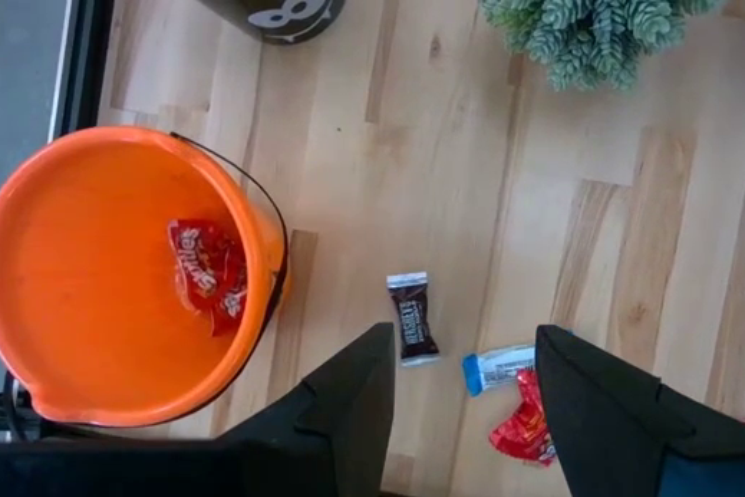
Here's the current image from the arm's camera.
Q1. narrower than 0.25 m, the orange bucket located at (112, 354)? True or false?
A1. true

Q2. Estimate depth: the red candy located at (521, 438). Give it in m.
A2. approximately 0.356 m

